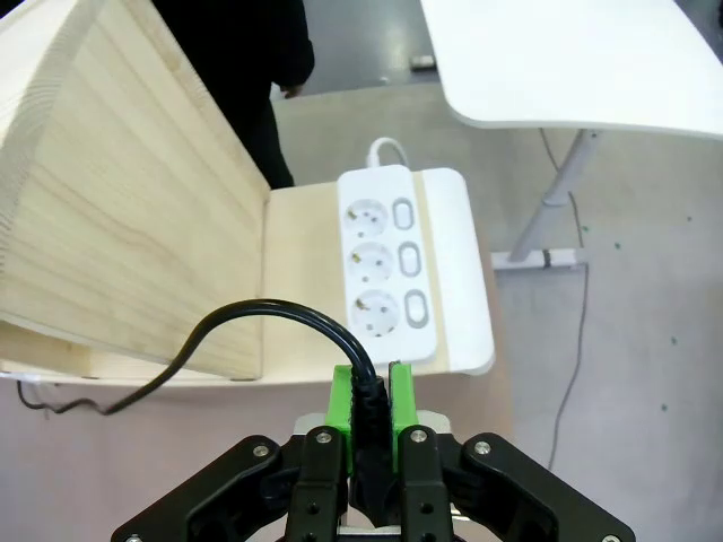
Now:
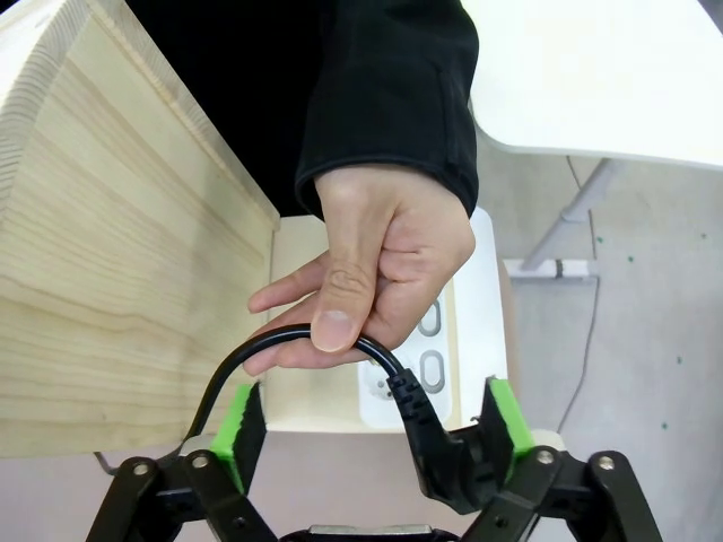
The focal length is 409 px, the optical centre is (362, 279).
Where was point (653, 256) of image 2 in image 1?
[640, 241]
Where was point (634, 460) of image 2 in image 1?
[636, 442]
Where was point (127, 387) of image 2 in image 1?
[132, 294]
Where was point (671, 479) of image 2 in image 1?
[675, 459]
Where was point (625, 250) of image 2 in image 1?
[611, 236]
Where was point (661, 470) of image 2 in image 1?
[664, 451]
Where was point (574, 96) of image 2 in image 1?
[540, 74]
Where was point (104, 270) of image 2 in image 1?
[119, 187]
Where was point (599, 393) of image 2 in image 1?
[595, 378]
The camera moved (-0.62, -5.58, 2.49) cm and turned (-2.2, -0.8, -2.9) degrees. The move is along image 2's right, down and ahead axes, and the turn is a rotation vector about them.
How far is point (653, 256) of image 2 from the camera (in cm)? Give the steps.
Same point in image 1: (640, 241)
Lens distortion: too large to triangulate
Depth by eye ≈ 125.2 cm
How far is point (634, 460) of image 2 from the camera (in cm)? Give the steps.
Same point in image 1: (636, 442)
Lens distortion: too large to triangulate
Depth by eye ≈ 107.1 cm
